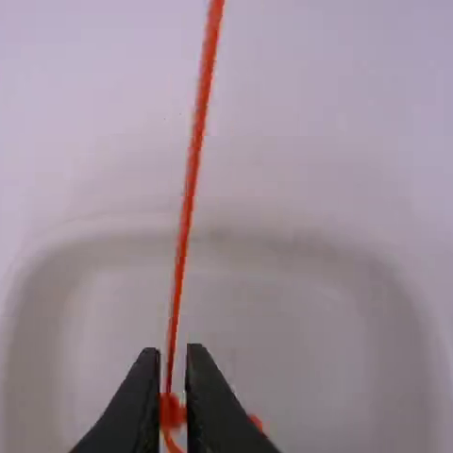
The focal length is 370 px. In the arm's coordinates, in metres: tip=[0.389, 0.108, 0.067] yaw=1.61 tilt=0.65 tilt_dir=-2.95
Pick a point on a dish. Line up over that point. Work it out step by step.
Dish: at (313, 311)
Going straight down, the gripper lands at: (199, 334)
Gap right in the image ≈ 0.058 m
Gap up in the image ≈ 0.011 m
Image right, in the arm's axes = (cos(yaw), sin(yaw)) = (cos(1.61), sin(1.61)) = (-0.039, 0.999)
Image up, in the arm's axes = (-sin(yaw), cos(yaw)) = (-0.999, -0.039)
Move = gap right * image right + gap up * image up = 0.058 * (-0.039, 0.999) + 0.011 * (-0.999, -0.039) = (-0.013, 0.058) m
Goal = tip + move = (0.389, 0.108) + (-0.013, 0.058) = (0.376, 0.166) m
Length of the move = sqrt((-0.013)^2 + 0.058^2) = 0.059 m
Lined up before the move (within 0.02 m)? 0.059 >= 0.02, so no
